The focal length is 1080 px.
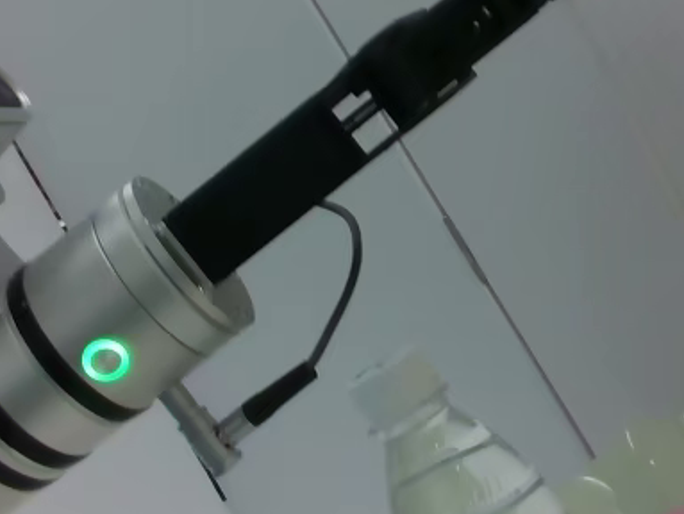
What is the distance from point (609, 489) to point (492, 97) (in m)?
0.23

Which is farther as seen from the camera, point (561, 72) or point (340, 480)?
point (340, 480)

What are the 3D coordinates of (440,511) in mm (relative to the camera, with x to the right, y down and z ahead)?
(34, 87, 376)

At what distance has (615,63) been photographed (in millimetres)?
559

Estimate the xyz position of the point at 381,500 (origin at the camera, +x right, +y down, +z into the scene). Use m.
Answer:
(0.030, 0.182, 0.826)

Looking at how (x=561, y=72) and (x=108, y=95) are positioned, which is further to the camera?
(x=108, y=95)

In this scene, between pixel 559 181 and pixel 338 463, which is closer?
pixel 559 181

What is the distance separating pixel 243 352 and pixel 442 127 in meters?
0.30

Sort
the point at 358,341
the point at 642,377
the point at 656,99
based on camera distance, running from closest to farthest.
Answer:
the point at 656,99 < the point at 642,377 < the point at 358,341

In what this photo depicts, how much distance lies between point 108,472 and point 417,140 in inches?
17.06

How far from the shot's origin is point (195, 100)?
78.7 centimetres

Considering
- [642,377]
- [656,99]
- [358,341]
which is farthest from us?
[358,341]

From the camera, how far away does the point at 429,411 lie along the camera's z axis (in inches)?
14.80

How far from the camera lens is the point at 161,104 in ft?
2.67

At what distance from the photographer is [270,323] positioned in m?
0.83

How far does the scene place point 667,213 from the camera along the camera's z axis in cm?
57.4

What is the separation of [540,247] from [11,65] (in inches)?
20.45

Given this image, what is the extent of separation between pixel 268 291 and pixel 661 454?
32.9 cm

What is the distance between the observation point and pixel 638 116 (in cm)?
56.3

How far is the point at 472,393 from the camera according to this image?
0.72 meters

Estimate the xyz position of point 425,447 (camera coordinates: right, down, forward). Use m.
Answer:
(0.029, 0.065, 0.377)

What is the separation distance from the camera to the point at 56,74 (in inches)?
34.95

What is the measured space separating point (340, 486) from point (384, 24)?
38.1cm
